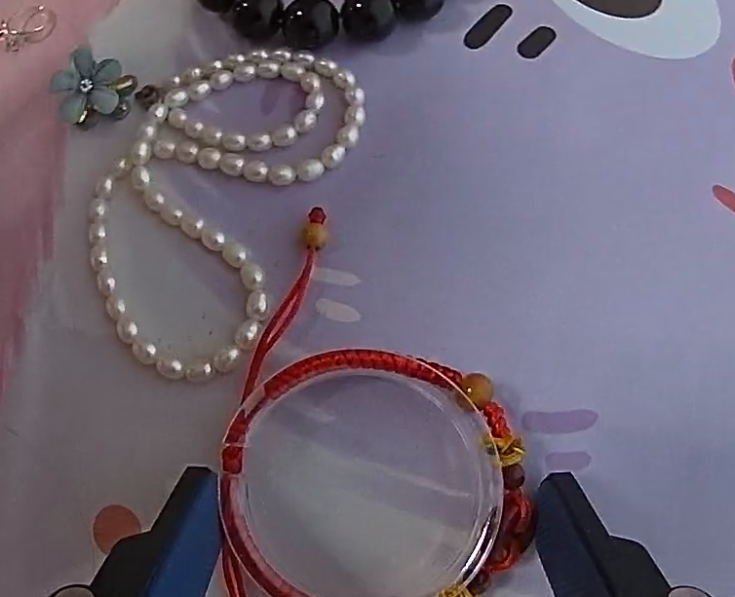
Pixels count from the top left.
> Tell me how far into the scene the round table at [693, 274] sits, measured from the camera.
around 5.4 inches
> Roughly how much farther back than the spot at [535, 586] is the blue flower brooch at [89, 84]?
around 0.9 inches
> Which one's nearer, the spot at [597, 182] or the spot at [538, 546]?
the spot at [538, 546]
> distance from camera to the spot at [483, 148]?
around 5.8 inches
